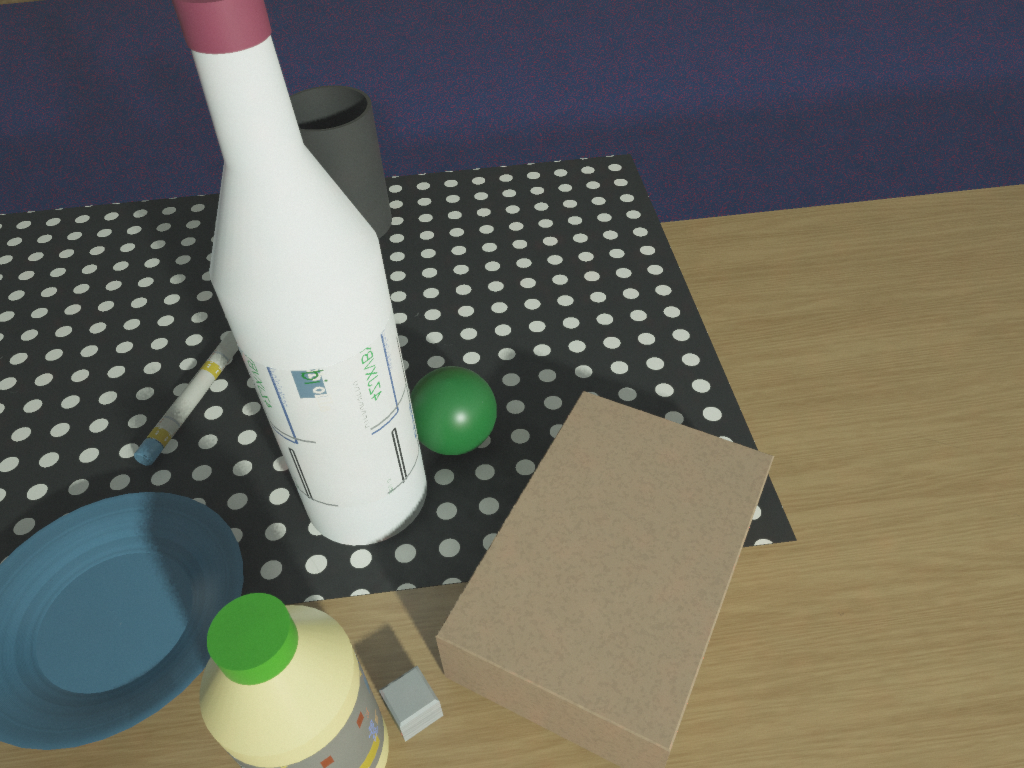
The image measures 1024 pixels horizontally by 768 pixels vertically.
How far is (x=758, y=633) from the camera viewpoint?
41.2 centimetres

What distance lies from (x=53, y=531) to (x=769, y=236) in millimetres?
568

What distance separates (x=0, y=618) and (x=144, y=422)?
15.3 cm

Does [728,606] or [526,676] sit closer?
[526,676]

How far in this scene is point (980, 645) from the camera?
1.324ft

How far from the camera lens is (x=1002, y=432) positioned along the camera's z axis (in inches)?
19.65

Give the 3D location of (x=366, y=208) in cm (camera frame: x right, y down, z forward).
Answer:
(-12.1, -14.6, 63.9)

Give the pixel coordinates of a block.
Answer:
(411, 703)

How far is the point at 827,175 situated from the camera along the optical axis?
1851mm

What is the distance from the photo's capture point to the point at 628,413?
45.5cm

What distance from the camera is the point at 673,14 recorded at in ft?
8.304

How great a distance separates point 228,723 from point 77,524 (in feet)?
0.749

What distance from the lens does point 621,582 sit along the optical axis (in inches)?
14.97

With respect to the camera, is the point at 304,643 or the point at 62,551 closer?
the point at 304,643

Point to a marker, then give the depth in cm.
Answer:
(186, 401), 52.7 cm

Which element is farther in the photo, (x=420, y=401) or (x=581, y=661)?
(x=420, y=401)

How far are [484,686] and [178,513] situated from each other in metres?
0.214

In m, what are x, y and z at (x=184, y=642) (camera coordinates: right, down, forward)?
(-0.176, 0.139, 0.412)

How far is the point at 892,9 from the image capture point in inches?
98.25
